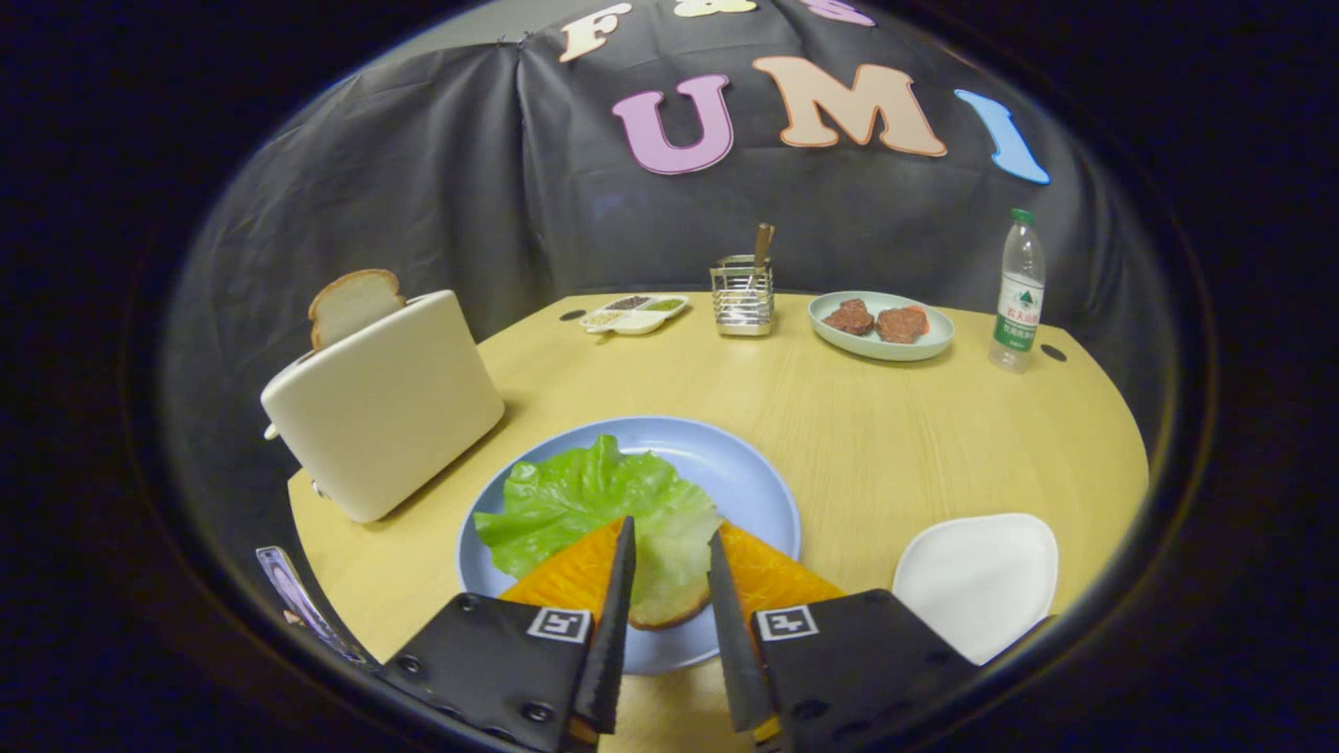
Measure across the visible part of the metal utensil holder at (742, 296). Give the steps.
Real size ≈ 8.0 cm
Opposite edges: (712, 295), (773, 295)
Size in the image = 773 − 712 = 61 px
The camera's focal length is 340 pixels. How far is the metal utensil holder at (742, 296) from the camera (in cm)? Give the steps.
Depth = focal length × real size / size in the image = 340 × 8.0 / 61 = 44.6 cm
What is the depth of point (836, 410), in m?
0.275
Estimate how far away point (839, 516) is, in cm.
18.3
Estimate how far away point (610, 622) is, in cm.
7.0
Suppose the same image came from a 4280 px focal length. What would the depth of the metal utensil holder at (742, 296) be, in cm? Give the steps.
Depth = focal length × real size / size in the image = 4280 × 8.0 / 61 = 561.3 cm
